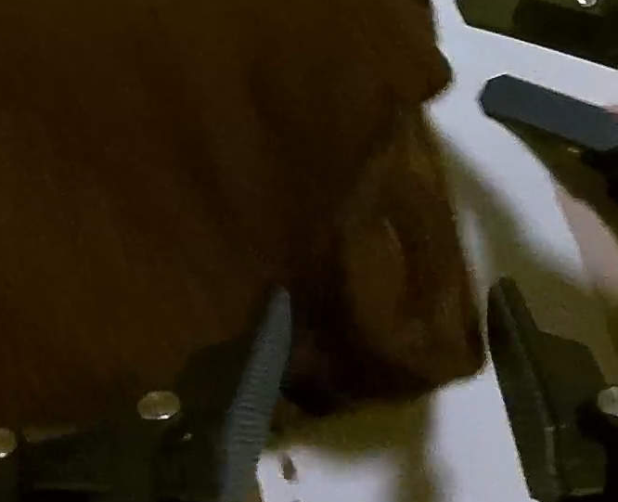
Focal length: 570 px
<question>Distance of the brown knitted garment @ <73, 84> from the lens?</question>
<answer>11.2 cm</answer>
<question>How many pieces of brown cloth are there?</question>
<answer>Just one</answer>
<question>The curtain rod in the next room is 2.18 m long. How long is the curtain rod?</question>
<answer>2.18 m</answer>
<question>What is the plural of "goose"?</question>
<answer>Geese</answer>
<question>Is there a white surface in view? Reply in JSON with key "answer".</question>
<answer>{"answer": "yes"}</answer>
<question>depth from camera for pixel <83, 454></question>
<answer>7.3 cm</answer>
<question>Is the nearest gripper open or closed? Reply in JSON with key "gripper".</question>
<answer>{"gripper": "open"}</answer>
